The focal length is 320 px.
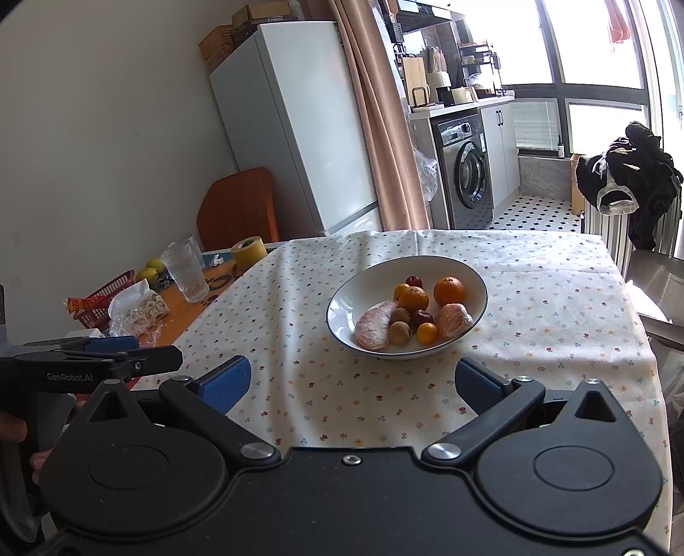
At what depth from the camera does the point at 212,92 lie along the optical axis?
1.25m

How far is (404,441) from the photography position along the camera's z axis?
27.1 cm

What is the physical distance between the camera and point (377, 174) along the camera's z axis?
1.34 meters

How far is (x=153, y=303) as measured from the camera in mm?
609

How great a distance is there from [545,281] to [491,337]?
0.463 ft

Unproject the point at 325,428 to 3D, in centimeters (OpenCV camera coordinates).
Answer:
(-2.6, 15.2, 30.7)

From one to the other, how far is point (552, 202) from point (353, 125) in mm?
1981

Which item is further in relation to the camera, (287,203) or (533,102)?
(533,102)

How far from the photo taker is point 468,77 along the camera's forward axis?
2.28 metres

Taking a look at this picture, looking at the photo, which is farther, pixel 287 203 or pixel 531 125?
pixel 531 125

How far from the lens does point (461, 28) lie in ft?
6.82

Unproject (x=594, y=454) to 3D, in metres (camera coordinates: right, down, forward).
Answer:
(0.048, 0.034, 0.042)

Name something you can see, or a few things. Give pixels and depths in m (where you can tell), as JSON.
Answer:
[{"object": "peeled citrus", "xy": [458, 320], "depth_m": 0.324}, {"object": "white bowl", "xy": [346, 308], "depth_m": 0.444}, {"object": "red basket", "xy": [106, 291]}, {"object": "peeled pomelo wedge", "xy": [374, 327], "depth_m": 0.388}, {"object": "yellow tape roll", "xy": [249, 251], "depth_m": 0.710}]

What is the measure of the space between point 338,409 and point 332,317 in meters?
0.13

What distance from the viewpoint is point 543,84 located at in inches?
75.49

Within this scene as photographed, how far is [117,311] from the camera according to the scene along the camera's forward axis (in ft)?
1.83

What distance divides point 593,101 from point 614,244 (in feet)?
5.58

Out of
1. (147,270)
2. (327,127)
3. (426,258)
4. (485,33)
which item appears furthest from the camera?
(485,33)
